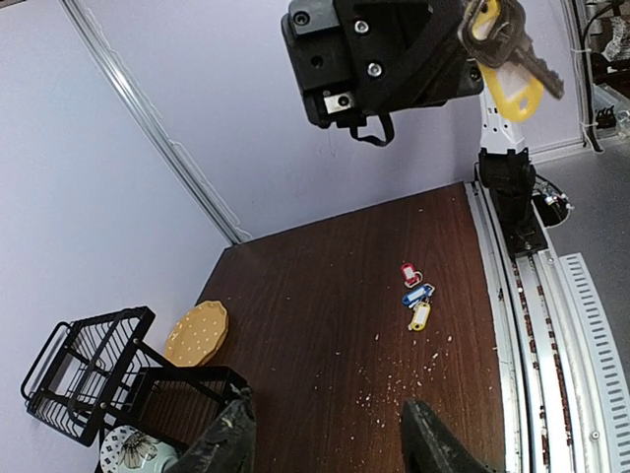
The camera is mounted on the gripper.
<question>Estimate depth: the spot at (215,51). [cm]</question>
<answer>63.8 centimetres.</answer>
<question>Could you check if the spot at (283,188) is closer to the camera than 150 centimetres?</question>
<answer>Yep.</answer>
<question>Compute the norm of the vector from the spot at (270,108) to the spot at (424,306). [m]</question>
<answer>0.549 metres.</answer>
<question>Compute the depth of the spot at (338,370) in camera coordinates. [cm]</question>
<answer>49.2 centimetres.</answer>
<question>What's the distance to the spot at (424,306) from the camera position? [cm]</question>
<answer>49.9 centimetres.</answer>
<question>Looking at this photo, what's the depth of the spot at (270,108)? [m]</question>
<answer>0.720 metres.</answer>
